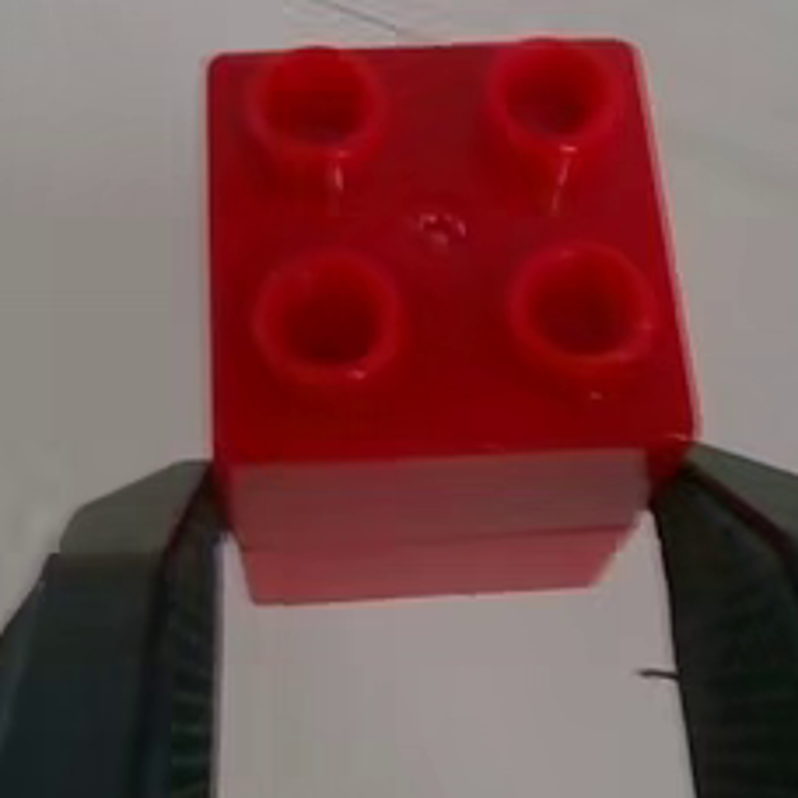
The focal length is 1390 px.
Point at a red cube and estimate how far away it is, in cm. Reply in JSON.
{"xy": [446, 313], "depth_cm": 9.1}
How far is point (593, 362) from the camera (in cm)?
8.7
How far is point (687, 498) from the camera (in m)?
0.091
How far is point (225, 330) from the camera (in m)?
0.090
